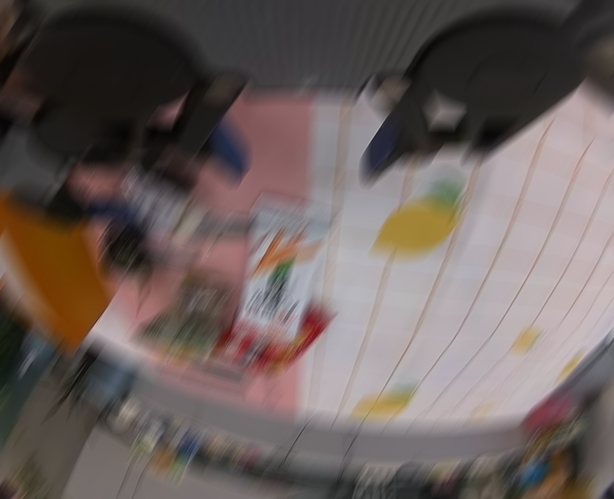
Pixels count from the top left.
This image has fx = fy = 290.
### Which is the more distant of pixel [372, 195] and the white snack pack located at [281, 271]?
the white snack pack located at [281, 271]

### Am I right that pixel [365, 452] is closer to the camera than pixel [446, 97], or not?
no

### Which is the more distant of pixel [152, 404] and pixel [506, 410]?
pixel [152, 404]

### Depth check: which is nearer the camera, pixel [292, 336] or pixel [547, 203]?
pixel [547, 203]

